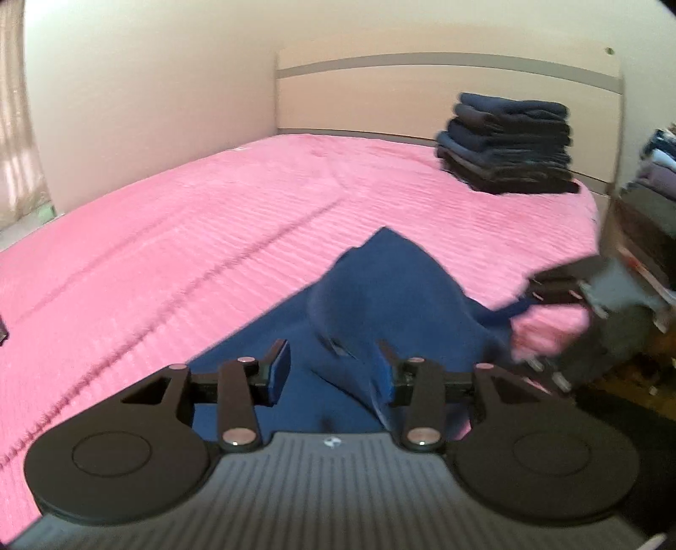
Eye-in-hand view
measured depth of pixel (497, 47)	72.6 centimeters.
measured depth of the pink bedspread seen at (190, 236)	52.2 centimeters.
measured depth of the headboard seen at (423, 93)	96.5 centimeters.
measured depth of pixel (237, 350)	27.2 centimeters.
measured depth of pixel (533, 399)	6.8 centimeters.
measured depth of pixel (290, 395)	22.2 centimeters.
